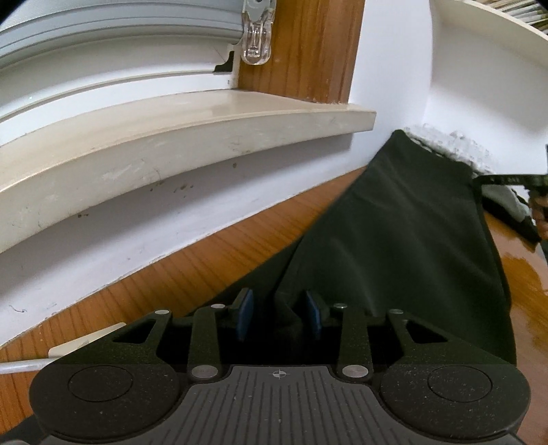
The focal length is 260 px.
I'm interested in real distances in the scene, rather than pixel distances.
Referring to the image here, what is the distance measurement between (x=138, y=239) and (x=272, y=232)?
0.404ft

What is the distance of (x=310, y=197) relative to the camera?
31.1 centimetres

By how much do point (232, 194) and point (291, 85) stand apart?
13.0 centimetres

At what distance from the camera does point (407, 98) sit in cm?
47.1

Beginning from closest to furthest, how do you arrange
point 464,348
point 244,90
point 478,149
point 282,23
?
point 464,348 → point 282,23 → point 244,90 → point 478,149

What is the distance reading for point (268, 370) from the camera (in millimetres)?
59

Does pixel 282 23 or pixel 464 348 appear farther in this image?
pixel 282 23

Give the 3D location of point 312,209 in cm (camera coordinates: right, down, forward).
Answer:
(3.8, -2.8, 29.0)

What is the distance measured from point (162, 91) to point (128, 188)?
0.529ft

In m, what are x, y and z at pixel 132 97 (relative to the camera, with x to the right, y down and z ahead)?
(-0.138, -0.128, 0.186)

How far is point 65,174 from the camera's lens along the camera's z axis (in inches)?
3.11

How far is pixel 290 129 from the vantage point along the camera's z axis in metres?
0.183

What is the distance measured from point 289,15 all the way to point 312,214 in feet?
0.724

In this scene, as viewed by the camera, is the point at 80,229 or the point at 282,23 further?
the point at 282,23

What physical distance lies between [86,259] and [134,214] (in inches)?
1.93

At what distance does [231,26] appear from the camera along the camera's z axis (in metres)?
0.195

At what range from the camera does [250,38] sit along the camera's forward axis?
208mm

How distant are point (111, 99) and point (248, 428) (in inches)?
10.01

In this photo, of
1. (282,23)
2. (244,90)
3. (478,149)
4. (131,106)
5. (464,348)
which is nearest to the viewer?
(464,348)

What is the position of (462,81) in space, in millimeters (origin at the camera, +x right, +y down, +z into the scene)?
(564, -469, 528)

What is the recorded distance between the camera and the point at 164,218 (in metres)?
0.182

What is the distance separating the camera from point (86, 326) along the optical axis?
0.430 feet

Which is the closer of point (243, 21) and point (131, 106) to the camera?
point (131, 106)
